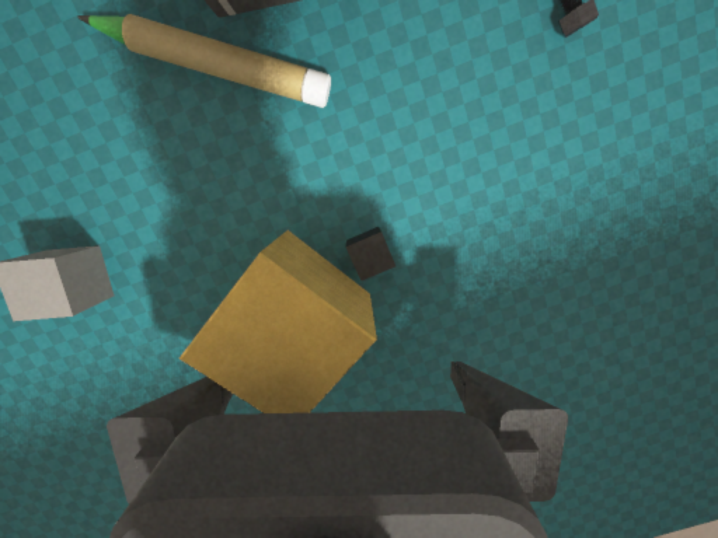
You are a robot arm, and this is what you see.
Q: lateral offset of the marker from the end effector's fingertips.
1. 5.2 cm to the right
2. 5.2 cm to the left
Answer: 2
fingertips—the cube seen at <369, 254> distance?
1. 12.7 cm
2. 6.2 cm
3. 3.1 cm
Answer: 2
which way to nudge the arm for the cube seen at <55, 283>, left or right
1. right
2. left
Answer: 2
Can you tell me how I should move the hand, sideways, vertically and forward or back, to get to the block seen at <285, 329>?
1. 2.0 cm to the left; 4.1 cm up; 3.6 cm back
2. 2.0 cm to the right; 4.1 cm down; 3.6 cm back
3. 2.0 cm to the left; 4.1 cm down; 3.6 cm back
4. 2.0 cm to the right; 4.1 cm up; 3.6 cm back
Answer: 1
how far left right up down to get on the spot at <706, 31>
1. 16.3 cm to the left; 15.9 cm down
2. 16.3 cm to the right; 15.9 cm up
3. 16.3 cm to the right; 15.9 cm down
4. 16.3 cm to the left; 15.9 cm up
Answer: 2
